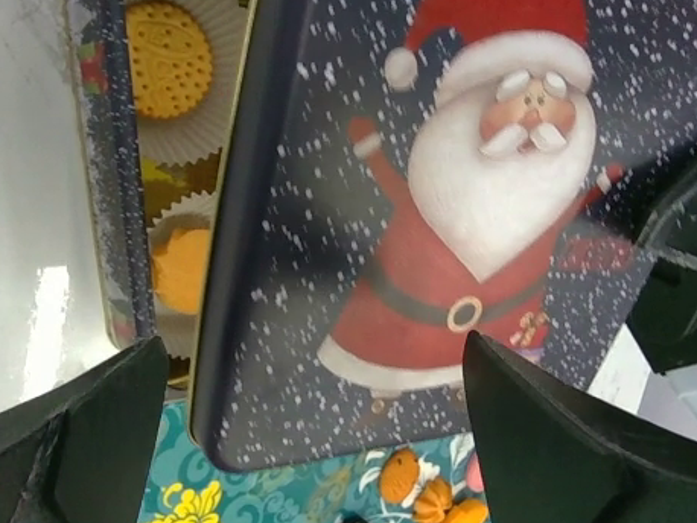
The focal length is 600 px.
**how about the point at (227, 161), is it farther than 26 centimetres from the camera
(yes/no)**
no

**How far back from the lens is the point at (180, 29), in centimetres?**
25.2 centimetres

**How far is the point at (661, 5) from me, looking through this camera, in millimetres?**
172 millimetres

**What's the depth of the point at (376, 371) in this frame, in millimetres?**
178 millimetres

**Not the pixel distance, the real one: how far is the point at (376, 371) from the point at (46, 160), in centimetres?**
16.8 centimetres

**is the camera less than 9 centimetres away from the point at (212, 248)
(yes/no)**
no

